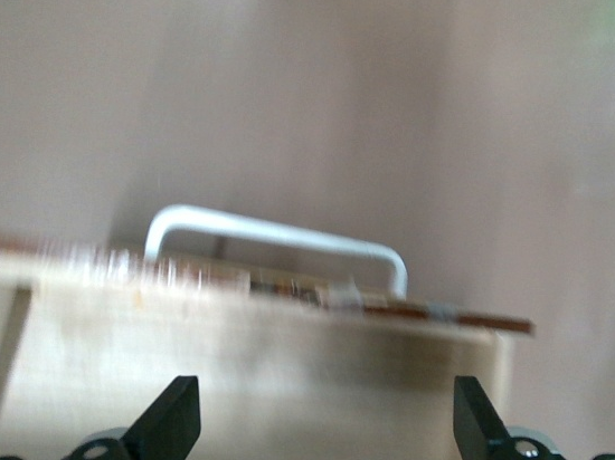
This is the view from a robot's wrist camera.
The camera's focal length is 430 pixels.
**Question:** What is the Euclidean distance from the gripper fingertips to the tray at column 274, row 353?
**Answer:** 7.4 inches

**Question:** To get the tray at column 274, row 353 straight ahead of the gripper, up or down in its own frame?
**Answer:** down

